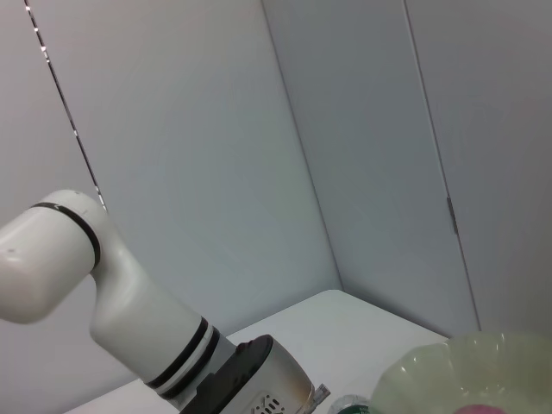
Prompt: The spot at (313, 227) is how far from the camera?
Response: 99.2 cm

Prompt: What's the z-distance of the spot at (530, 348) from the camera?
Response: 55.6 cm

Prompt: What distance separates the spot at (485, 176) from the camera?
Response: 54.6 cm

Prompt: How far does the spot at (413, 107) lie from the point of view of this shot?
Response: 61.2 cm

